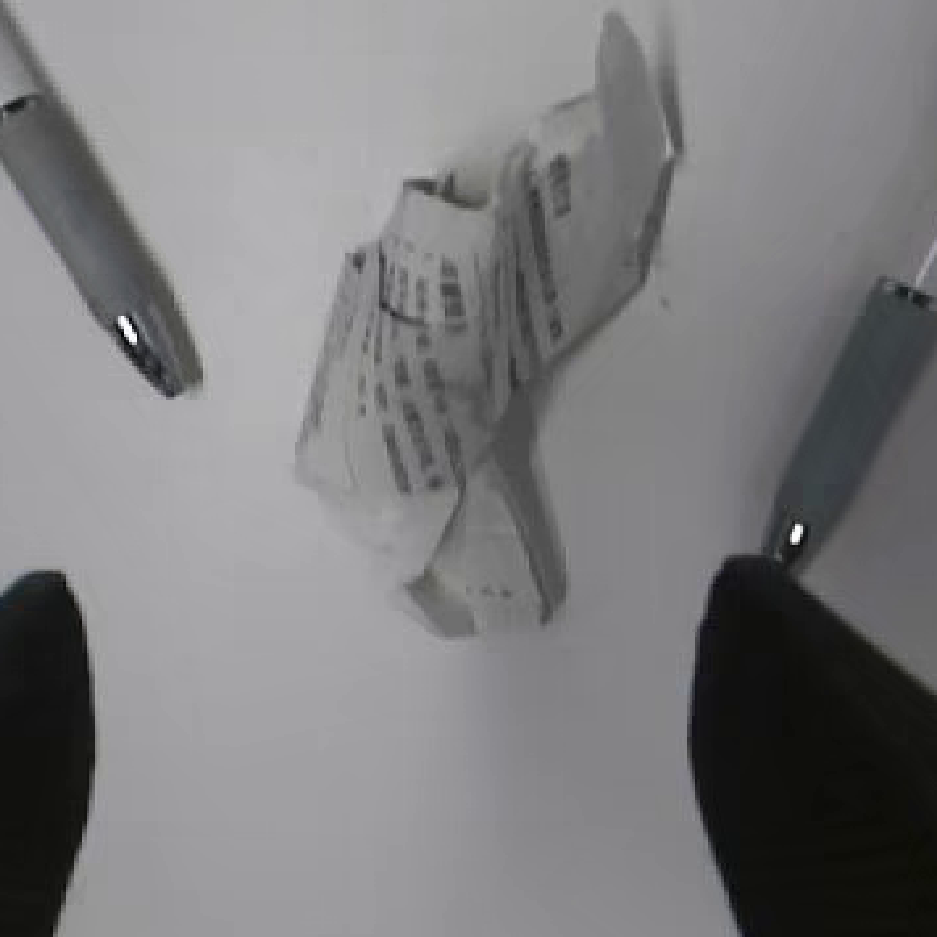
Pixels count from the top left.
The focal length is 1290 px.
Prompt: Up-down offset from the TCP line to the paper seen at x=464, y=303, per the wrist camera?
Response: Up 1.2 cm.

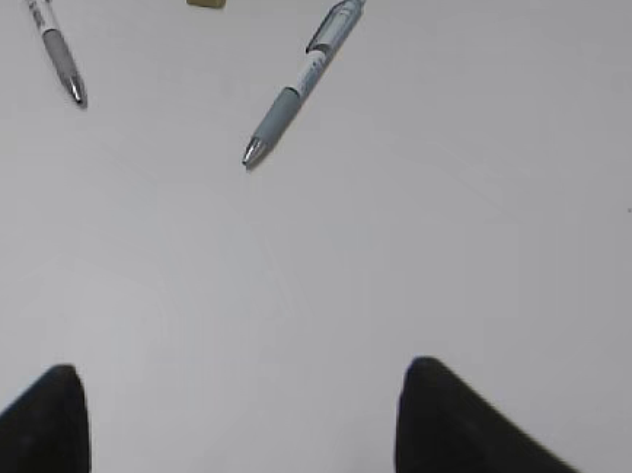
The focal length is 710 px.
Prompt: Up-down offset from the TCP line to the pen seen at x=342, y=16, per the wrist camera?
A) down 3.2 cm
B) up 3.2 cm
Response: B

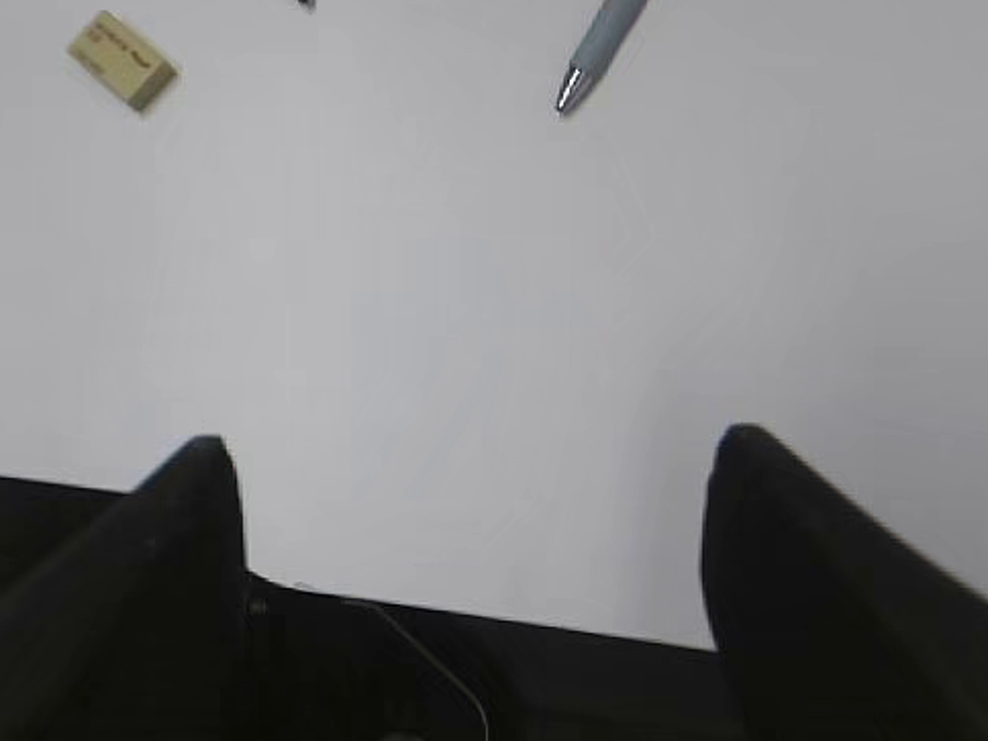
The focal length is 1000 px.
Prompt: Up-down offset from the TCP line to the pen seen at x=601, y=39, per the wrist camera?
Response: Up 1.0 cm.

